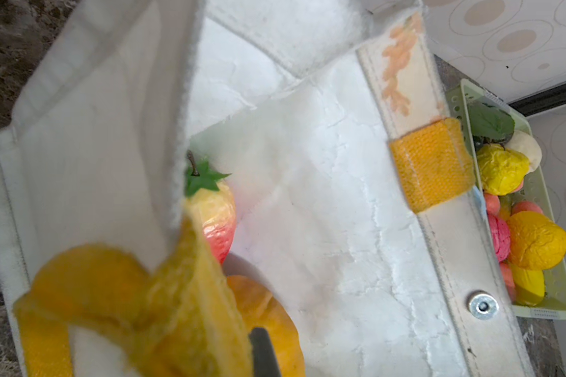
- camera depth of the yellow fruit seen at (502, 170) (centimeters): 48
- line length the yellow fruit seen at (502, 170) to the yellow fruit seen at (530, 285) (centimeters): 17
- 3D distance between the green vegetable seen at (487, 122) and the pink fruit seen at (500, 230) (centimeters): 14
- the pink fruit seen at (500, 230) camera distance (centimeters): 47
